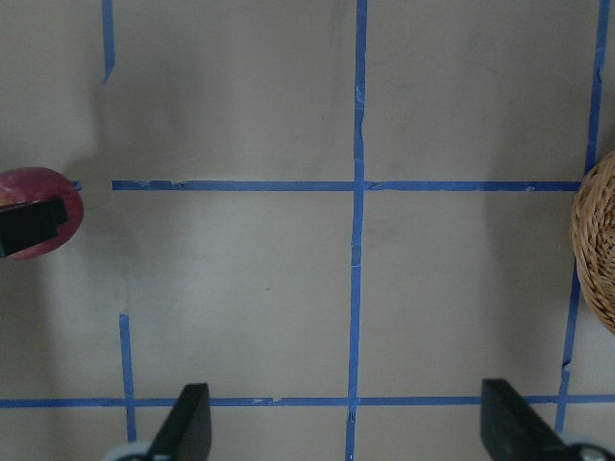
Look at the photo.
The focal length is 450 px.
In the left-right direction, how far is the red apple at (22, 184) from the fingers?
Answer:
left by 23.6 cm
As viewed from the wrist camera, by how much is the red apple at (22, 184) above or below the gripper's line?
Answer:
up by 7.2 cm
how far do I still have to push forward to be even with the red apple at (22, 184)
Answer:
19.5 cm
